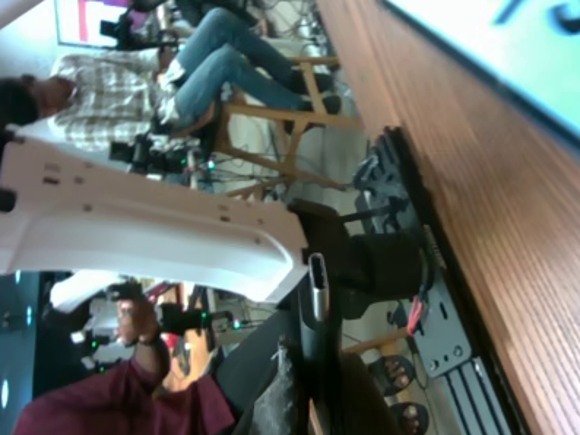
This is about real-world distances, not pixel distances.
(1) What's the straight distance from point (254, 40) over to point (297, 16)?
Solution: 0.97 m
(2) What's the straight distance from point (365, 402) over to point (238, 38)?
Solution: 2.06 m
(3) What's the straight distance from point (460, 422) over to point (405, 359)?
Solution: 1.24 m
(4) Is point (405, 359) at less than 0.95 m from the camera? Answer yes or no.
Solution: no
(5) Which one is more distant from the lens: point (238, 38) or point (297, 16)?
Solution: point (297, 16)
(6) the depth at point (254, 40)?
Solution: 2.03 m
(7) Give me the depth of point (474, 275).
Solution: 0.40 m
